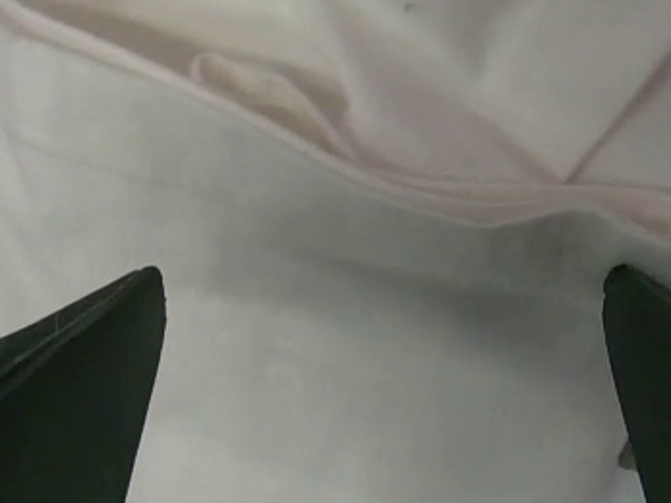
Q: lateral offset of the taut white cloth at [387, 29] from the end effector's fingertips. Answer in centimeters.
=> It comes to 0.1 cm right.
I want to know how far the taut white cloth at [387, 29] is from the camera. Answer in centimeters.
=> Close to 16.9 cm.
